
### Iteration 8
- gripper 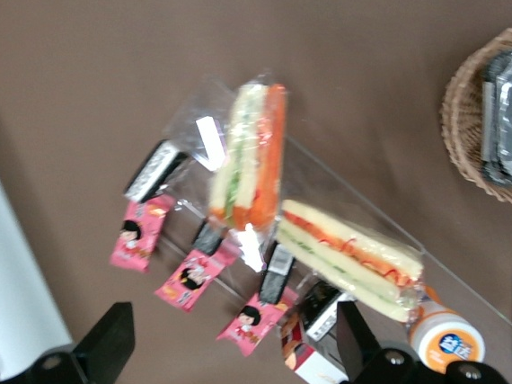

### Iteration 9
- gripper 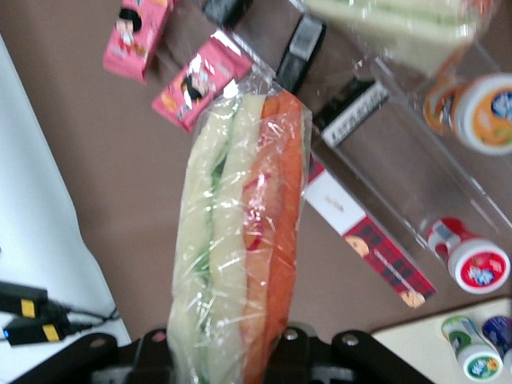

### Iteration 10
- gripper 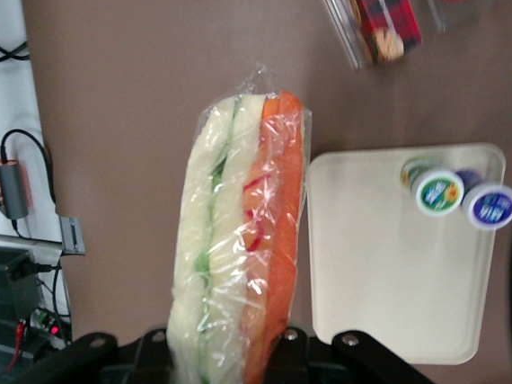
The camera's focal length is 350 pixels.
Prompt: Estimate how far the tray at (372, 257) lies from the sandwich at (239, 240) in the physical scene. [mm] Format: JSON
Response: {"estimate_mm": 478}

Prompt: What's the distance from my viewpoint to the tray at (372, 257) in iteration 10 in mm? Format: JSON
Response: {"estimate_mm": 538}

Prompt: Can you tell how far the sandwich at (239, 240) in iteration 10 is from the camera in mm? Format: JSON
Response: {"estimate_mm": 106}

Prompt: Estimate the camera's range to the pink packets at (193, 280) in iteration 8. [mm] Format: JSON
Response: {"estimate_mm": 473}

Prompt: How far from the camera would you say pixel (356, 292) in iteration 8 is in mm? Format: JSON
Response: {"estimate_mm": 289}

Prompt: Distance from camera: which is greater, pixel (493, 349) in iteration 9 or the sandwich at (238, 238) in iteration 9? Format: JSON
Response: {"estimate": "pixel (493, 349) in iteration 9"}

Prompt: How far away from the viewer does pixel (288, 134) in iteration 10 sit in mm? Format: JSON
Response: {"estimate_mm": 124}

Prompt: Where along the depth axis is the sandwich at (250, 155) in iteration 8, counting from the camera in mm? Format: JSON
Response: {"estimate_mm": 281}

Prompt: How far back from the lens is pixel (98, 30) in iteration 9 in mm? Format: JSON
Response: {"estimate_mm": 463}

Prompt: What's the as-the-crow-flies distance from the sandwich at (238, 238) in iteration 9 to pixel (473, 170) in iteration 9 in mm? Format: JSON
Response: {"estimate_mm": 492}

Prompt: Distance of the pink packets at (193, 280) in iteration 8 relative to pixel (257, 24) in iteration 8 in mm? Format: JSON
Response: {"estimate_mm": 359}

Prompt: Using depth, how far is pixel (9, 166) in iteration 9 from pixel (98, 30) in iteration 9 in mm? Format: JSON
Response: {"estimate_mm": 265}

